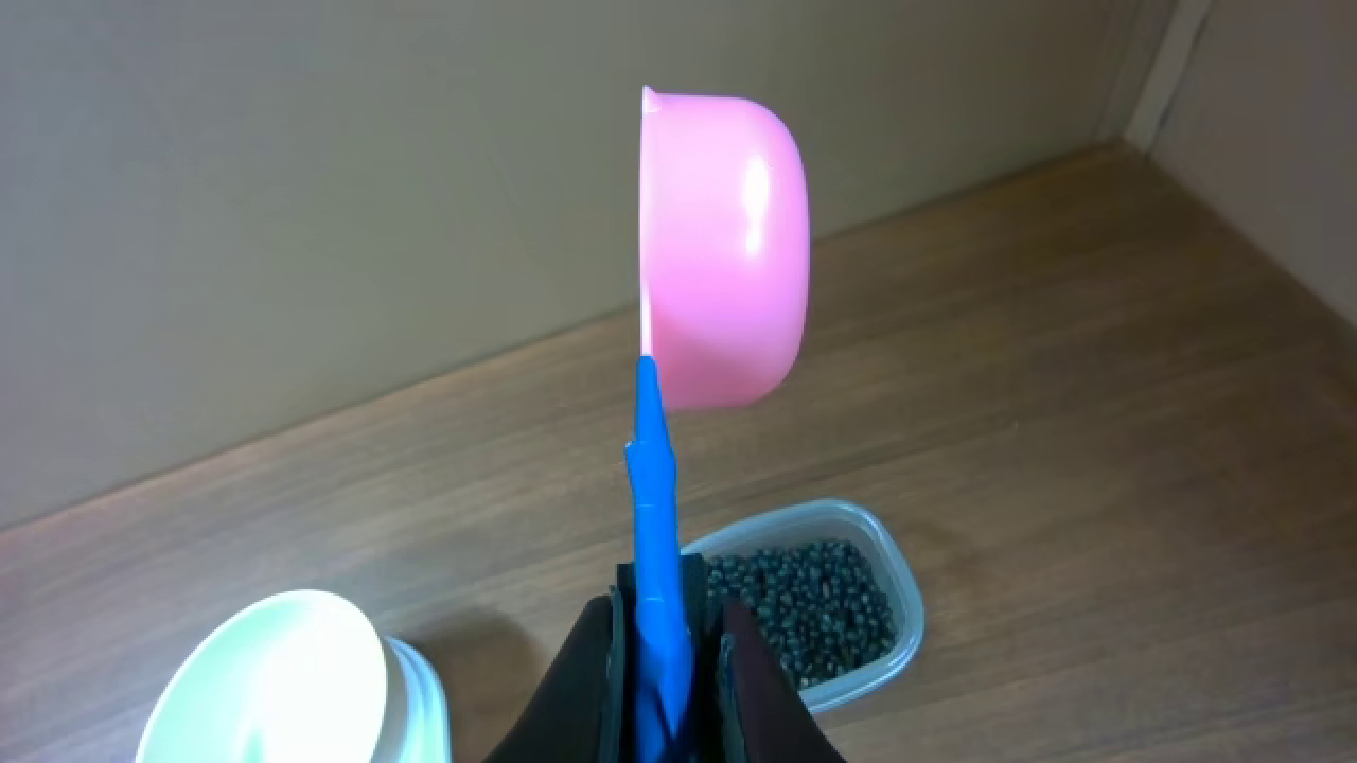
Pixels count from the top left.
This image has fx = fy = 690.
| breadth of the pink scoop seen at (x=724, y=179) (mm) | 34 |
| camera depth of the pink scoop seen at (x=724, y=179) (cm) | 13.7 |
